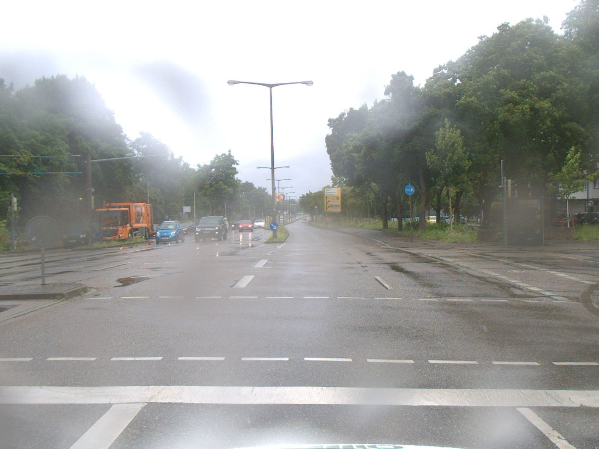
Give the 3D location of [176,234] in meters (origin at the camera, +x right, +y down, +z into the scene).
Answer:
(-8.91, 0.68, 44.38)

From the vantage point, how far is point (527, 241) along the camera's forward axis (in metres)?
30.8

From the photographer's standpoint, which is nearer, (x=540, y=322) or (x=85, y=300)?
(x=540, y=322)

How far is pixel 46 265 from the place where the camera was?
13082 millimetres

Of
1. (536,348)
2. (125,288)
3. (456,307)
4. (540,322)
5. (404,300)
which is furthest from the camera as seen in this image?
(125,288)

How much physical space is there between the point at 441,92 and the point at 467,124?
9.50ft

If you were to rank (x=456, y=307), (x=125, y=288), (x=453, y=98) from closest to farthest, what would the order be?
(x=456, y=307) → (x=125, y=288) → (x=453, y=98)

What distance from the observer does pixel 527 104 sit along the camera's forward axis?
39609 millimetres

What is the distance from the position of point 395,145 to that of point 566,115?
1179cm

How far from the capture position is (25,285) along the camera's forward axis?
43.6 feet

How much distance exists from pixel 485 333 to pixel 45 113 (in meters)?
81.0

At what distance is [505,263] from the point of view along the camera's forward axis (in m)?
19.2

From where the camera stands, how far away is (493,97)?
138ft

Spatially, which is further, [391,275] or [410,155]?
[410,155]

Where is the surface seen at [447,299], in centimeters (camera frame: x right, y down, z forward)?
(288, 139, 1164)

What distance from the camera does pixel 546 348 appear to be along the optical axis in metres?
7.34

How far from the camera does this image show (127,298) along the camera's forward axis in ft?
37.9

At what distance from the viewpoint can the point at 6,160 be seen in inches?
2423

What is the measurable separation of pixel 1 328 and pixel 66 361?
109 inches

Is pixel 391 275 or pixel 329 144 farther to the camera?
pixel 329 144

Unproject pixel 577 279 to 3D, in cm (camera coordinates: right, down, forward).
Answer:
(706, 133, 1507)

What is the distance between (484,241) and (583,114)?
14505 mm

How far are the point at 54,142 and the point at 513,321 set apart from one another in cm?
7198
